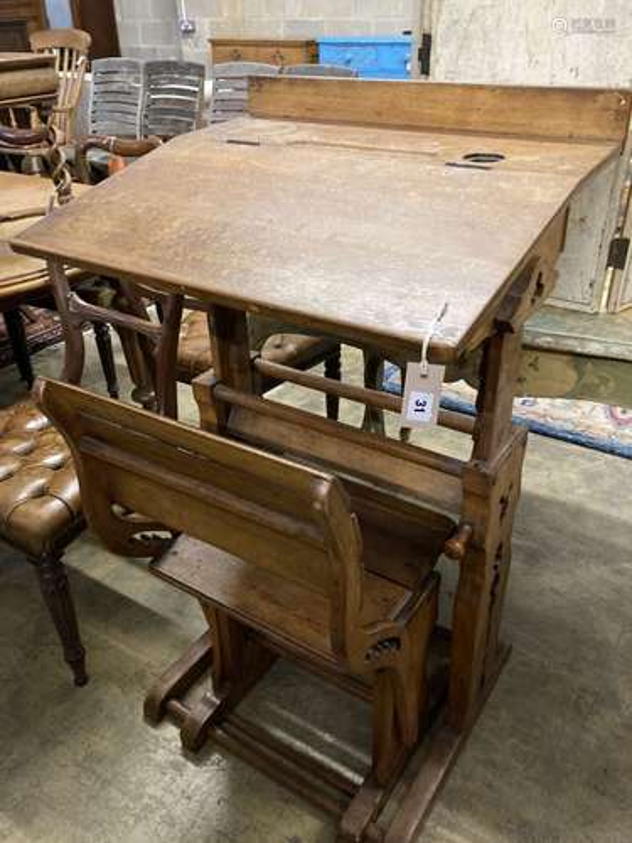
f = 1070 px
Query: In the actual world, the auction tag at pixel (422, 395) is how far from the bench backrest at pixel (208, 494), in centimeters?
Result: 25 cm
Query: Need depth of the desk leg at pixel (489, 530) from the camera. I need it in centimeters.
Result: 133 cm
Query: does the white string sit further than 49 cm away from the lens
(yes/no)
Result: yes
